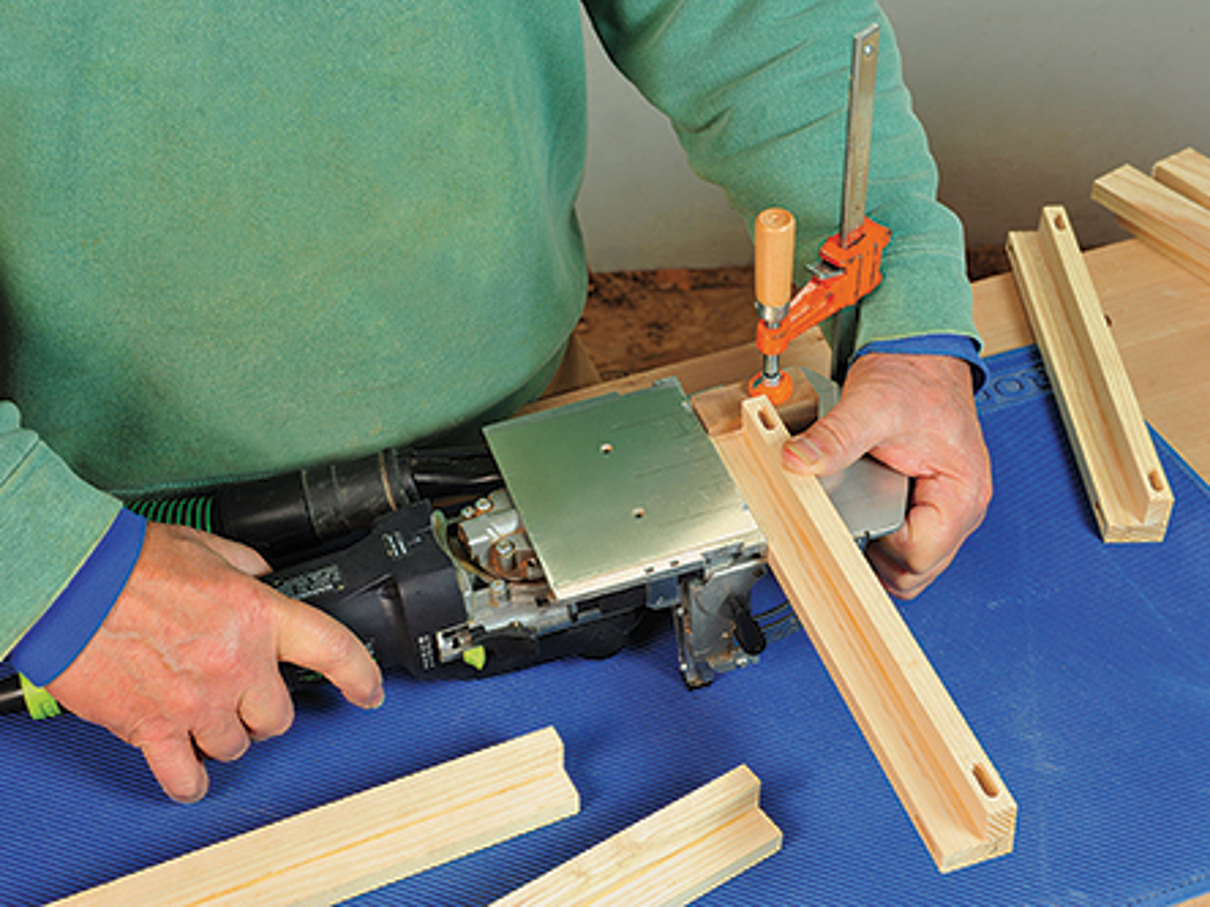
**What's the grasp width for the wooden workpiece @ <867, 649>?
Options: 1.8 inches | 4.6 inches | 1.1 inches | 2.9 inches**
1.8 inches

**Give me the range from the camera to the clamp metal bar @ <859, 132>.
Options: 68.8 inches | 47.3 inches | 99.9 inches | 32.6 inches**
32.6 inches

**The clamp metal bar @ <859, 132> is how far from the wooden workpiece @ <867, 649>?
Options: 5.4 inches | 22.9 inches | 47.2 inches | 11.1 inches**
11.1 inches

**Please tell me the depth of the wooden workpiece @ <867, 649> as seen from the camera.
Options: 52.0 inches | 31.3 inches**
31.3 inches

